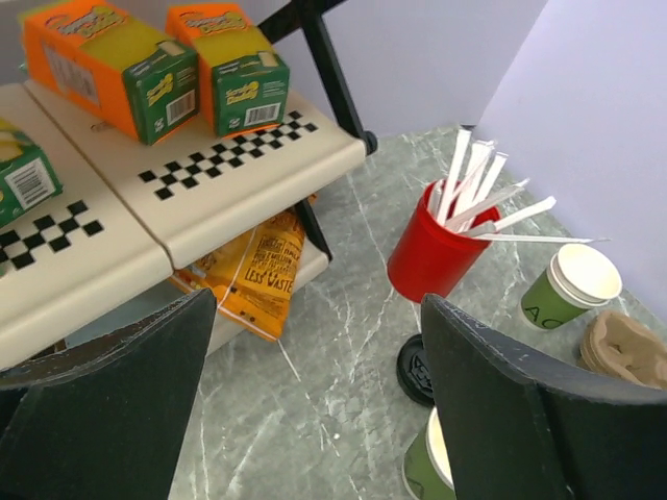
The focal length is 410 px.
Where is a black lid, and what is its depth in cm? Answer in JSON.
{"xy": [415, 367], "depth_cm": 52.2}
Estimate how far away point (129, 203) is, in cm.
32.6
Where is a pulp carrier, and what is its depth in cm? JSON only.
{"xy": [631, 349], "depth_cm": 58.5}
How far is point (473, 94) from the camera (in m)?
0.855
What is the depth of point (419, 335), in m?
0.535
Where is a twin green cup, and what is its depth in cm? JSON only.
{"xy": [568, 294], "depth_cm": 53.2}
